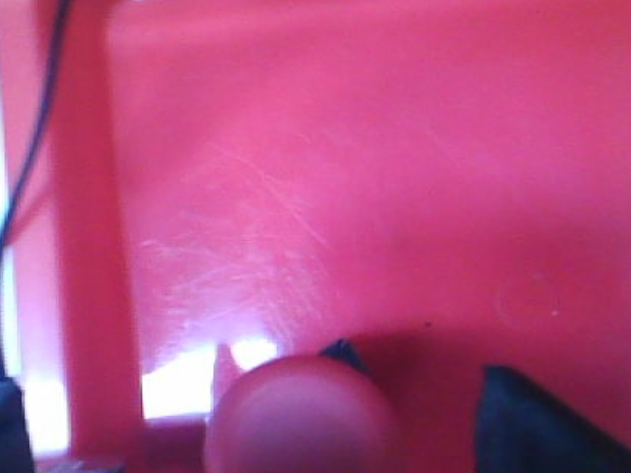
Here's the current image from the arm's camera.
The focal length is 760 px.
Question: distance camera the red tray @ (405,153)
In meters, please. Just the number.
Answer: 0.224

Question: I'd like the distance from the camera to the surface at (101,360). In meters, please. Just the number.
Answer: 0.203

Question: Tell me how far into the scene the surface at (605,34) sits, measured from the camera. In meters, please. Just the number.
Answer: 0.226

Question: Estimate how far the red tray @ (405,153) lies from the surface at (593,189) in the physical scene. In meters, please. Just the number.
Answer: 0.052

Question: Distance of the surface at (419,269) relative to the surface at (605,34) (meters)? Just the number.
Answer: 0.085

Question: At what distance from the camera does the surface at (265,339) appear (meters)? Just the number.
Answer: 0.219

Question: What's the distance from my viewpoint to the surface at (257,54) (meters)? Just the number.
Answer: 0.228

